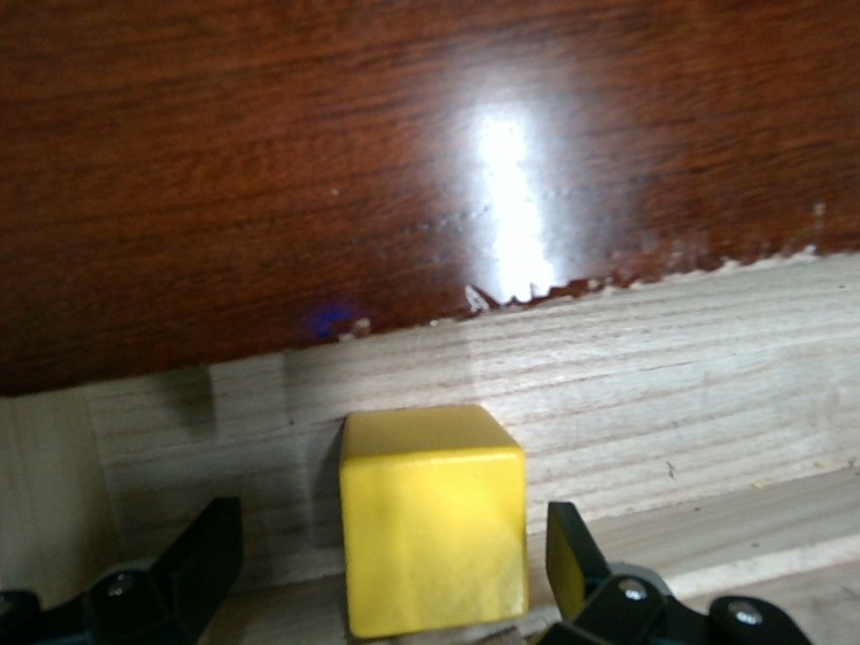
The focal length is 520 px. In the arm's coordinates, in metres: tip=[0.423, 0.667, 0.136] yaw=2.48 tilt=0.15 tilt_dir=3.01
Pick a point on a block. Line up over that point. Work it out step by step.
Block: at (434, 476)
Going straight down, the gripper lands at: (399, 513)
Error right in the picture ≈ 0.008 m
Error up in the picture ≈ 0.021 m
Picture right, in the arm's axes = (cos(yaw), sin(yaw)) = (cos(2.48), sin(2.48)) = (-0.789, 0.614)
Picture up, in the arm's axes = (-sin(yaw), cos(yaw)) = (-0.614, -0.789)
Move = error right * picture right + error up * picture up = 0.008 * (-0.789, 0.614) + 0.021 * (-0.614, -0.789) = (-0.019, -0.012) m
Goal = tip + move = (0.423, 0.667) + (-0.019, -0.012) = (0.404, 0.655) m
Length of the move = sqrt((-0.019)^2 + (-0.012)^2) = 0.022 m
Already lined up (within 0.02 m)? 0.022 >= 0.02, so no
